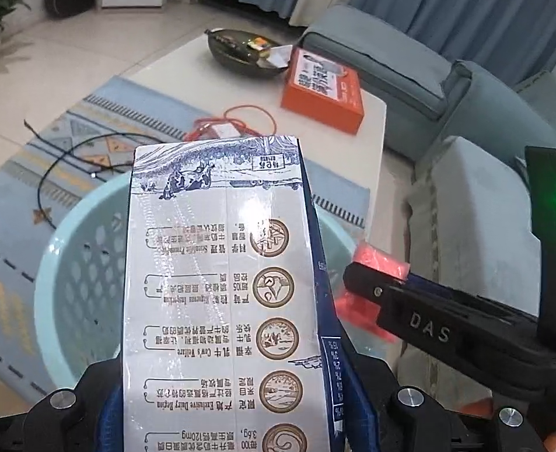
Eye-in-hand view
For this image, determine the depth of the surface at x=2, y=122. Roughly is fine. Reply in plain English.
1062 millimeters.
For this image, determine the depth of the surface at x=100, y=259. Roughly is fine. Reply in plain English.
290 millimeters.
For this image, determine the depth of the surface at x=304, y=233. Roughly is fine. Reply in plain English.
115 millimeters.
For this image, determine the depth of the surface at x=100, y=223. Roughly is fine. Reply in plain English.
266 millimeters.
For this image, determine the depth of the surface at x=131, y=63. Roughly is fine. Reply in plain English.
1562 millimeters.
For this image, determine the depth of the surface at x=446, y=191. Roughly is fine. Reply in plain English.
1179 millimeters.
